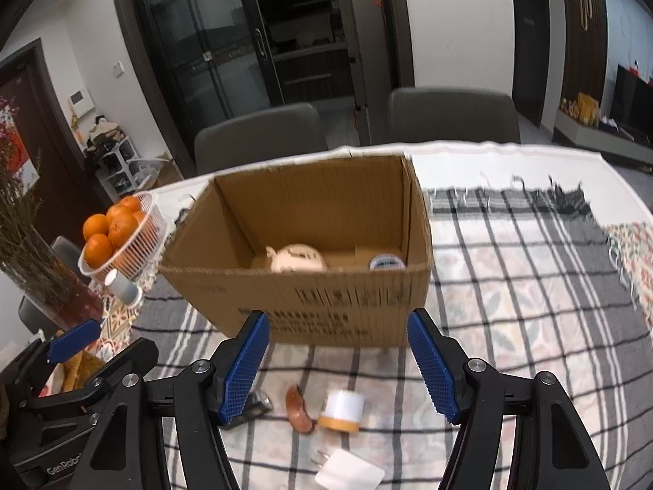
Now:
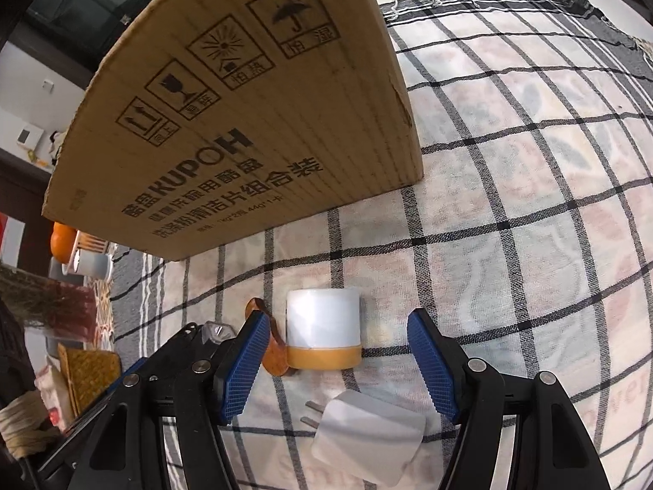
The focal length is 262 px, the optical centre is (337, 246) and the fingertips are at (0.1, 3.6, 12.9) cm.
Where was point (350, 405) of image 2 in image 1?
[347, 452]
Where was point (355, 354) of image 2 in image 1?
[354, 425]
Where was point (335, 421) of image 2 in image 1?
[336, 460]
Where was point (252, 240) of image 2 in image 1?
[298, 348]
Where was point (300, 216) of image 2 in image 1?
[336, 345]
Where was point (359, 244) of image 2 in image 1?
[368, 372]
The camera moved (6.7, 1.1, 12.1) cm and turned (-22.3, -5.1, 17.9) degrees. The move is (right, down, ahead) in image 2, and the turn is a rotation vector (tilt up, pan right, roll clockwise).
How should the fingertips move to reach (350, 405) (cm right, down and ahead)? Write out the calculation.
In image 1: (347, 452)
Lens distortion: too large to triangulate
Estimated depth ≈ 11.5 cm
Right of the camera ≈ 0.7 cm
Down from the camera ≈ 8.0 cm
Offset = (right, down, depth) - fingertips = (0.7, 8.0, 11.5) - (0.1, 3.6, 12.9) = (0.6, 4.4, -1.4) cm
Is that point where the fingertips would close? no
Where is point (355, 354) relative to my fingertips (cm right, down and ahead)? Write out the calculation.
In image 1: (354, 425)
Lens distortion: too large to triangulate
Estimated depth ≈ 12.0 cm
Right of the camera ≈ 0.9 cm
Down from the camera ≈ 5.2 cm
Offset = (right, down, depth) - fingertips = (0.9, 5.2, 12.0) - (0.1, 3.6, 12.9) = (0.8, 1.6, -0.9) cm
Is that point where the fingertips would close? maybe
